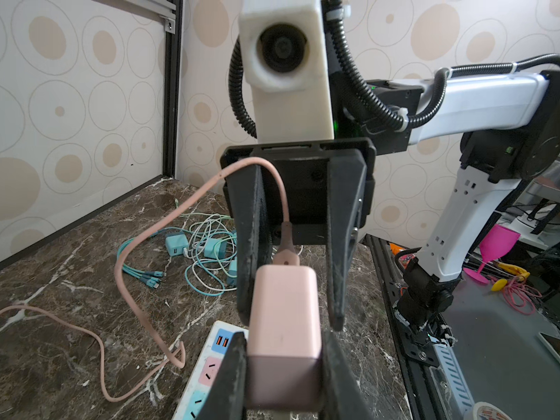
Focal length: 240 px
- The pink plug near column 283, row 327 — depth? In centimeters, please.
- 8.0 cm.
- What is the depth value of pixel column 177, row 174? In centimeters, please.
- 85.7 cm.
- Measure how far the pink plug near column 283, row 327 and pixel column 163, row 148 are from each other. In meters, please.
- 0.842 m.
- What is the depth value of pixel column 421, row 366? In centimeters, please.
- 44.5 cm.
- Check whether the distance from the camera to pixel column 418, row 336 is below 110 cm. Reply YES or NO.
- YES.
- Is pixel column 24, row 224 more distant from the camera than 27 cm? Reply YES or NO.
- YES.
